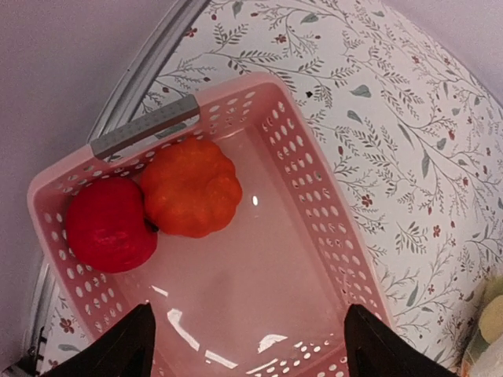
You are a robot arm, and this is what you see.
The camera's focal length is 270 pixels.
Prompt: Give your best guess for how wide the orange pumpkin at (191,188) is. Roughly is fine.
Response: 7 cm

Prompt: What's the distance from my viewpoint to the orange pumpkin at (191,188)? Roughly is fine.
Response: 19 cm

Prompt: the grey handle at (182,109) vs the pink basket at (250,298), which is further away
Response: the pink basket

